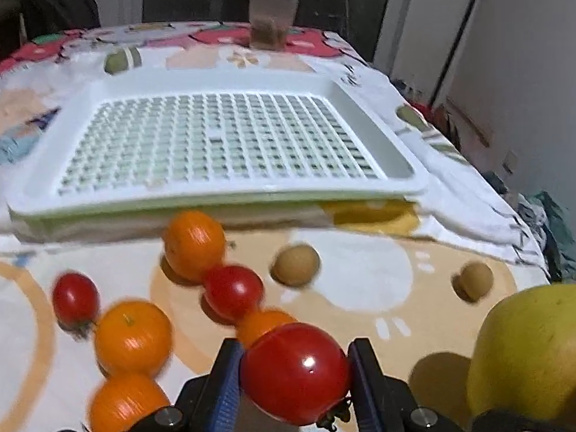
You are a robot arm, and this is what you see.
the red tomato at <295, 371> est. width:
1.2 inches
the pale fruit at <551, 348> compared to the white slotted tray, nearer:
the pale fruit
